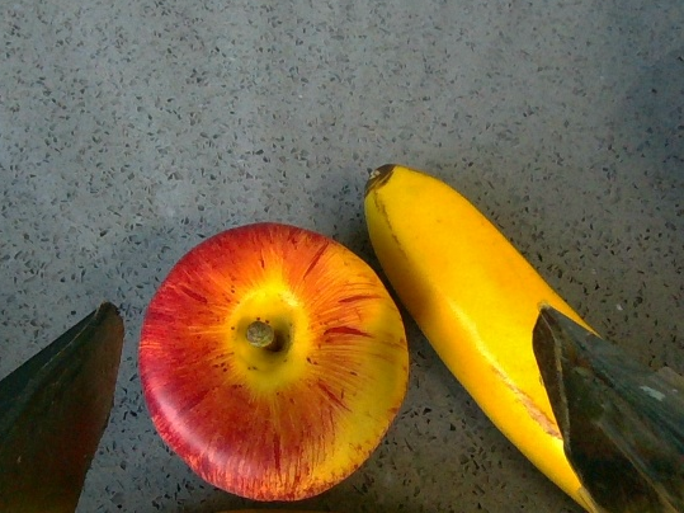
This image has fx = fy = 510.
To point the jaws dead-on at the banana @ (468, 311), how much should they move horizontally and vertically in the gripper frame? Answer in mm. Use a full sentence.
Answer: In the end effector's frame, pointing the fingers straight at the banana @ (468, 311) calls for a shift of 47mm right and 28mm down.
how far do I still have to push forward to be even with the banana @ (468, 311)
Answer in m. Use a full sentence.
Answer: Depth-wise, along the approach, the banana @ (468, 311) lies in front of the fingers by 0.04m.
